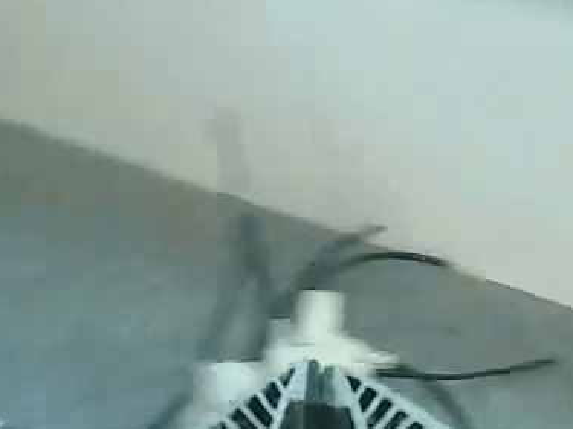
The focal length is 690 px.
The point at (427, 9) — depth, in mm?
About 418 mm
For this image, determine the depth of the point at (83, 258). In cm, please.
About 49.4 cm
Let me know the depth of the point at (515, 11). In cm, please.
About 39.1 cm
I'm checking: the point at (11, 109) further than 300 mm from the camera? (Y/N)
Y
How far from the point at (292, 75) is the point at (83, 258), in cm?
About 19.1 cm
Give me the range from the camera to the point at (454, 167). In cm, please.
About 46.8 cm
